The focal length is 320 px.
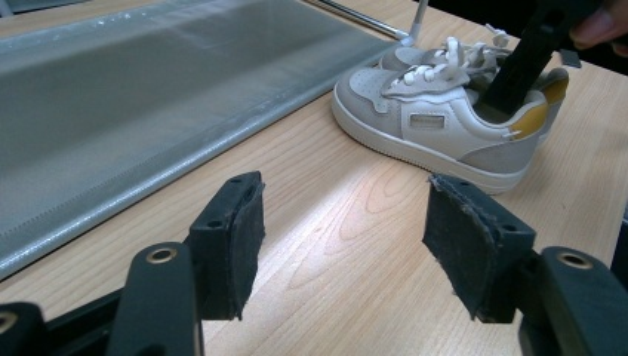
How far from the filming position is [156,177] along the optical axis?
0.22 metres

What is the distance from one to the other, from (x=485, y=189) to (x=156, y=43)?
13.62 inches

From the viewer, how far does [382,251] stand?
201 millimetres

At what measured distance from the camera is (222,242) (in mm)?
70

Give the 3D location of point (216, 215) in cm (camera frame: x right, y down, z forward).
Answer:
(-2.2, 0.9, 7.4)

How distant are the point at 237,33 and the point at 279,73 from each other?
96 mm

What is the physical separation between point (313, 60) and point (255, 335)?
282 millimetres

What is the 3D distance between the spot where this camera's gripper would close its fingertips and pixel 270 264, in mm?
93

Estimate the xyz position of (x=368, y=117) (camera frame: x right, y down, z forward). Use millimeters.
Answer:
(42, -47, 252)

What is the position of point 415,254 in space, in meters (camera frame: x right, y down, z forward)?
(0.063, 0.048, 0.201)

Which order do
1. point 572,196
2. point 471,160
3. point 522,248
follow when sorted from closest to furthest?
1. point 522,248
2. point 471,160
3. point 572,196

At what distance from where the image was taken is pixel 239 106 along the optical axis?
283mm

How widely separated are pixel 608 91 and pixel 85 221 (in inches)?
20.58

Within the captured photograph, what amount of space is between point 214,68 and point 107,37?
0.12 metres

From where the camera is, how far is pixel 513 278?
72 mm

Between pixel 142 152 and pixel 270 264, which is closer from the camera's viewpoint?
pixel 270 264

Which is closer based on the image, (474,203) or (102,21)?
(474,203)

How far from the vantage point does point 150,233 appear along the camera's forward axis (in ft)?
0.64

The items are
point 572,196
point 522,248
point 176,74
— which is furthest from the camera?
point 176,74

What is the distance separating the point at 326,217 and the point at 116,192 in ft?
0.45

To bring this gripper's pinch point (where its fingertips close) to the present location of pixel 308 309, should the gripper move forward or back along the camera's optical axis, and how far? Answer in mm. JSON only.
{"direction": "forward", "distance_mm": 59}

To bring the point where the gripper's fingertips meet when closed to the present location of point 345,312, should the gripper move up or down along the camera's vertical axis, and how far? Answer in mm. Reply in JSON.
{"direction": "down", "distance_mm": 65}

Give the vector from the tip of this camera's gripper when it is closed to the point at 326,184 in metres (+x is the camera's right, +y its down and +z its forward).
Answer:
(-0.001, -0.003, 0.121)

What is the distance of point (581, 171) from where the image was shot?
26.9 cm

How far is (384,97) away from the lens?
24.4 centimetres

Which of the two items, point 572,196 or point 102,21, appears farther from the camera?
point 102,21

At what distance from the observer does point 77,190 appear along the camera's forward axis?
208 millimetres
